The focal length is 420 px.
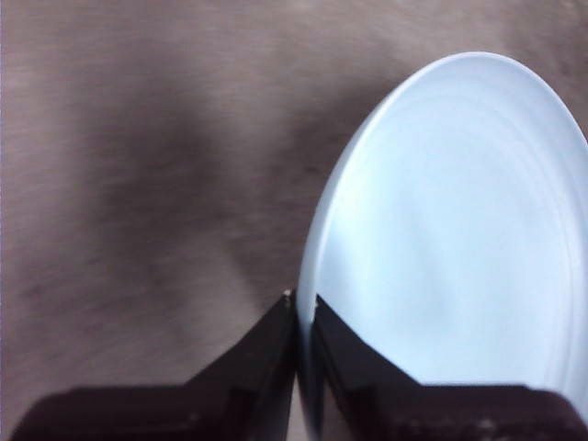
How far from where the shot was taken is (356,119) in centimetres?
25.0

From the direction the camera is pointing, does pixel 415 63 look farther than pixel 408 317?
Yes

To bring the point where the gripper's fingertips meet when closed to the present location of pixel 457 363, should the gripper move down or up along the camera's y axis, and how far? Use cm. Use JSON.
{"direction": "down", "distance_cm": 3.4}

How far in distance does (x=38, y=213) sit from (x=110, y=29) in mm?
114

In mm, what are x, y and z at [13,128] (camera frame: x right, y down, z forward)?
(-151, -49, 219)

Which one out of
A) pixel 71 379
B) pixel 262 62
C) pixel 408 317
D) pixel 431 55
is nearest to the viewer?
pixel 408 317

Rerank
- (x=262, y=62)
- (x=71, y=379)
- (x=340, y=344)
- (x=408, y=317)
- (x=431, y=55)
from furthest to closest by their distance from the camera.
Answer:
(x=431, y=55) > (x=262, y=62) > (x=71, y=379) > (x=408, y=317) > (x=340, y=344)

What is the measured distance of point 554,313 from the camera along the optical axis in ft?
0.72

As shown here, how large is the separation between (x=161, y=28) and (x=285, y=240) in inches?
5.76

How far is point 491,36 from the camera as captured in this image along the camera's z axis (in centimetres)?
28.9

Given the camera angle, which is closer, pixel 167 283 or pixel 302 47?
pixel 167 283

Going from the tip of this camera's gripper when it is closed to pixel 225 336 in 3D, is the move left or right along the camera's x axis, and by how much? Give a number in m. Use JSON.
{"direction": "left", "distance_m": 0.038}

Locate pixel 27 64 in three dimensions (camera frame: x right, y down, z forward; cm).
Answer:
(-15.0, -8.6, 22.9)

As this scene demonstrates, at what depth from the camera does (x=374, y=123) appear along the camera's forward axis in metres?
0.14

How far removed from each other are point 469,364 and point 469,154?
3.67 inches

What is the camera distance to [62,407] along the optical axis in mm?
54

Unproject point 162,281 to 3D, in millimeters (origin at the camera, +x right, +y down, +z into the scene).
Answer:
(-71, 31, 213)

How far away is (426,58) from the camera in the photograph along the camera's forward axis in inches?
10.69

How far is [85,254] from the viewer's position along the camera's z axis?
0.21 m

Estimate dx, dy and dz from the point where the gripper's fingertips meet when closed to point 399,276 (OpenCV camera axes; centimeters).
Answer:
(3.9, -0.5, 3.5)

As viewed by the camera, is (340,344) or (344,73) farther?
(344,73)

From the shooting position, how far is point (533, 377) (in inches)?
8.04

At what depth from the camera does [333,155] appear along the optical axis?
9.53 inches

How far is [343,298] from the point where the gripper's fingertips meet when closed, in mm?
24

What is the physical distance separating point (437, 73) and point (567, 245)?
0.424ft

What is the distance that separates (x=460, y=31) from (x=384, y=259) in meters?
0.20

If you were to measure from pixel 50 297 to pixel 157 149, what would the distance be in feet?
0.30
